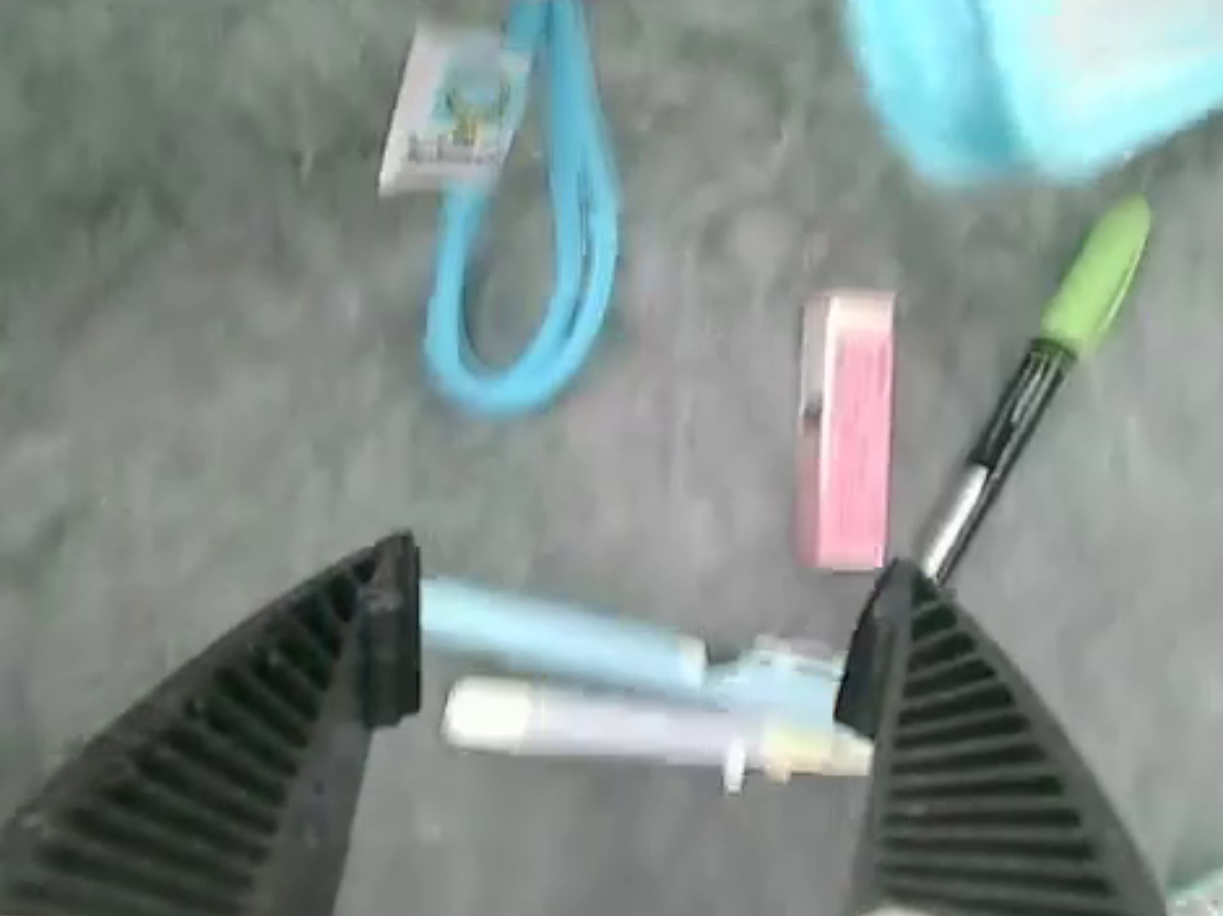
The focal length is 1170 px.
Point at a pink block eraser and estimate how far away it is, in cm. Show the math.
Pixel: (844, 428)
Opposite edges: (841, 569), (849, 290)
Apparent size = sqrt((849 - 841)^2 + (569 - 290)^2) = 279 px
True size ≈ 6.3 cm
Distance = focal length * true size / apparent size = 1170 * 6.3 / 279 = 26.4 cm
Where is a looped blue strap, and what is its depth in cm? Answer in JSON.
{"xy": [526, 253], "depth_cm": 26.1}
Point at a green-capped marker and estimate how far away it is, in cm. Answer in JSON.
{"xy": [1034, 383], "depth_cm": 28.5}
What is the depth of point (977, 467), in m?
0.281
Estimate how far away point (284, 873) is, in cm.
8.7
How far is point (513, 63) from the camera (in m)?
0.263
